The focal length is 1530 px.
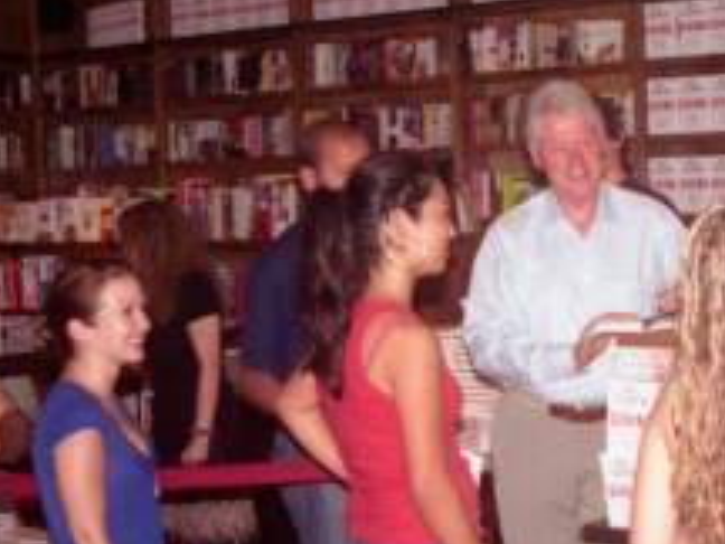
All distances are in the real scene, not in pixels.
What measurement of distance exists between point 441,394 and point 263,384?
48.5 inches

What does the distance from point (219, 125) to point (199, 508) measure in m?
3.98

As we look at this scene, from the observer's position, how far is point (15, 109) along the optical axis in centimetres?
961

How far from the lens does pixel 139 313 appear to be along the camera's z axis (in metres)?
2.97

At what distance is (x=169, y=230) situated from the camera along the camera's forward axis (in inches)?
204

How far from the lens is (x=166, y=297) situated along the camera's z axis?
5.19 m

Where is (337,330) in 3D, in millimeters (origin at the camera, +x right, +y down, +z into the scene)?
(-42, 105, 2756)

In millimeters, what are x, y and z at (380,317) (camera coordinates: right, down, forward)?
(34, 79, 2666)

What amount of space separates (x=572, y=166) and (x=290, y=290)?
2.49ft

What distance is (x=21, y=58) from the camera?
9608mm

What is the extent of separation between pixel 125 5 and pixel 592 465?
20.3ft

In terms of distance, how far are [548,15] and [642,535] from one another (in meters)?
5.53

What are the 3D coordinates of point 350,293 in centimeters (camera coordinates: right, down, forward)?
(-2, 4, 276)

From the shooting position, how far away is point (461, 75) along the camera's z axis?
7.59m

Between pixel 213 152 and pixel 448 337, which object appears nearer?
pixel 448 337

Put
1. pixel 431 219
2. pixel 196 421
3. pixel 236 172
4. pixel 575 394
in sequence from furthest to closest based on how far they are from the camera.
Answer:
1. pixel 236 172
2. pixel 196 421
3. pixel 575 394
4. pixel 431 219

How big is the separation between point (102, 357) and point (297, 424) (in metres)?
0.41

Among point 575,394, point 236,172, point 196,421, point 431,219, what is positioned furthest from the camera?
point 236,172

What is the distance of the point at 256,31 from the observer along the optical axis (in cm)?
844

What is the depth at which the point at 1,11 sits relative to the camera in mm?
9700

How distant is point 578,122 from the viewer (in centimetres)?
376

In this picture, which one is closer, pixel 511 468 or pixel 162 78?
pixel 511 468

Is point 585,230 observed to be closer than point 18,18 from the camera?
Yes
